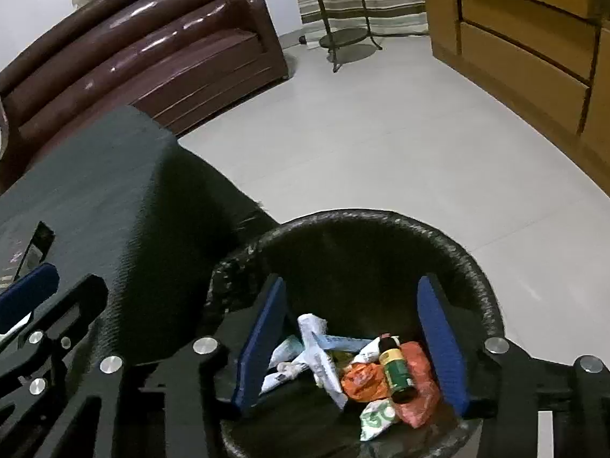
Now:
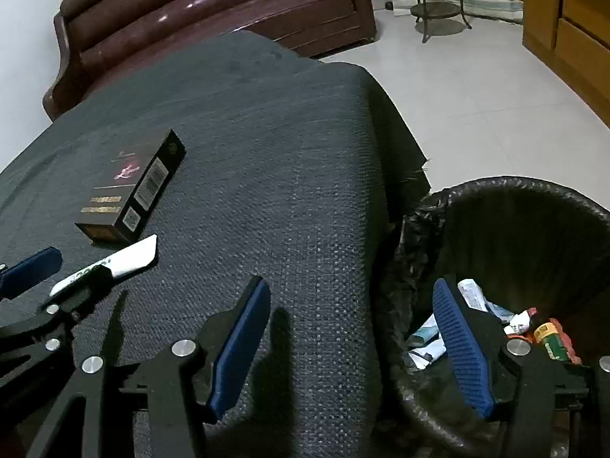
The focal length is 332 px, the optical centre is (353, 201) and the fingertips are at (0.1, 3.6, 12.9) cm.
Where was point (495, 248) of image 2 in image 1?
[327, 281]
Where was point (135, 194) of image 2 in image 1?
[19, 273]
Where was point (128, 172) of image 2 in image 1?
[16, 256]
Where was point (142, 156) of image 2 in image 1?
[24, 243]
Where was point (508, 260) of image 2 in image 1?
[342, 290]
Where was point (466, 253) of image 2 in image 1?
[298, 289]
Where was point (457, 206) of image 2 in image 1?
[271, 250]
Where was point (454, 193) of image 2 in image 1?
[265, 238]
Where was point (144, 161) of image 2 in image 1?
[24, 248]
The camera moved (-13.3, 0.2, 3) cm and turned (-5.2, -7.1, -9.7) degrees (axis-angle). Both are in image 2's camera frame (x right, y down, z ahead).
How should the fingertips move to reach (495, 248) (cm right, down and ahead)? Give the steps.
Match in image 1: (327, 281)
Lens distortion: too large to triangulate
Depth by eye ≈ 30.1 cm
Right of the camera ≈ 13.9 cm
Down from the camera ≈ 4.6 cm
Offset = (right, down, depth) - fingertips = (13.9, 4.6, 30.1) - (0.1, 3.6, 12.9) = (13.8, 1.0, 17.2) cm
Would the fingertips close on that exact spot? no
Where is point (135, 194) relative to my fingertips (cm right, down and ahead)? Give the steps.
Match in image 1: (19, 273)
Lens distortion: too large to triangulate
Depth by eye ≈ 17.5 cm
Right of the camera ≈ -13.7 cm
Down from the camera ≈ -0.4 cm
Offset = (right, down, depth) - fingertips = (-13.7, -0.4, 17.5) - (0.1, 3.6, 12.9) = (-13.8, -4.0, 4.6) cm
Would the fingertips close on that exact spot? no
